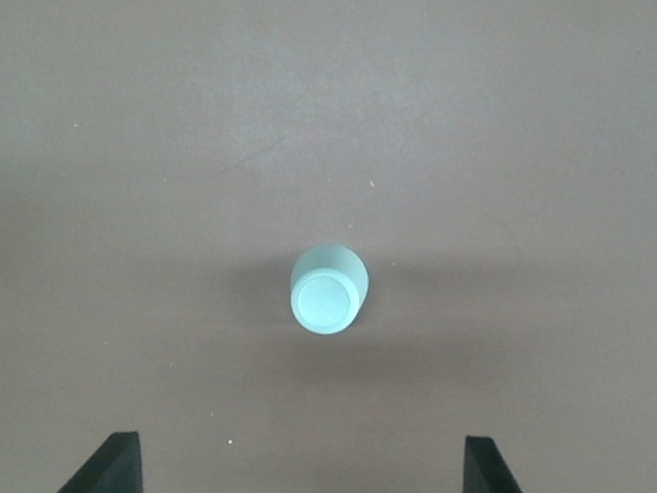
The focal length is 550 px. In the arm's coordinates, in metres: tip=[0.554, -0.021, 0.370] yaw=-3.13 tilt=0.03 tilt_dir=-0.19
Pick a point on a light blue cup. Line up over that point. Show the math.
Light blue cup: at (329, 280)
Where the gripper would land: (338, 282)
Error right in the image ≈ -0.007 m
Error up in the image ≈ 0.001 m
Image right, in the arm's axes = (cos(yaw), sin(yaw)) = (cos(-3.13), sin(-3.13)) = (-1.000, -0.012)
Image up, in the arm's axes = (-sin(yaw), cos(yaw)) = (0.012, -1.000)
Move = error right × image right + error up × image up = -0.007 × (-1.000, -0.012) + 0.001 × (0.012, -1.000) = (0.007, -0.001) m
Goal = tip + move = (0.554, -0.021) + (0.007, -0.001) = (0.561, -0.022) m
Length of the move = √(0.007² + (-0.001)²) = 0.007 m
Already lined up (within 0.02 m)? 0.007 < 0.02, so yes
